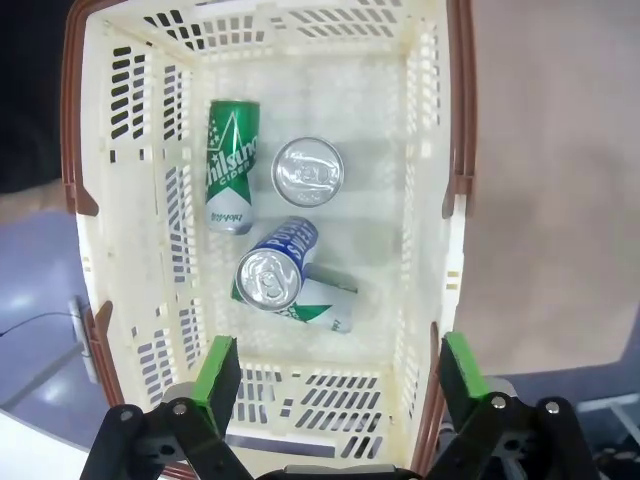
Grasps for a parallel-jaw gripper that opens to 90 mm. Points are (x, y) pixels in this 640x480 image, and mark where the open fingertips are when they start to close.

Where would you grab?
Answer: [[240, 242], [312, 293]]

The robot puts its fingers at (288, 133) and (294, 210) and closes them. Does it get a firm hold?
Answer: Yes

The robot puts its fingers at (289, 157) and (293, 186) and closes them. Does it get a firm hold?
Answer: No

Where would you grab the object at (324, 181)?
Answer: [[297, 127], [325, 213]]

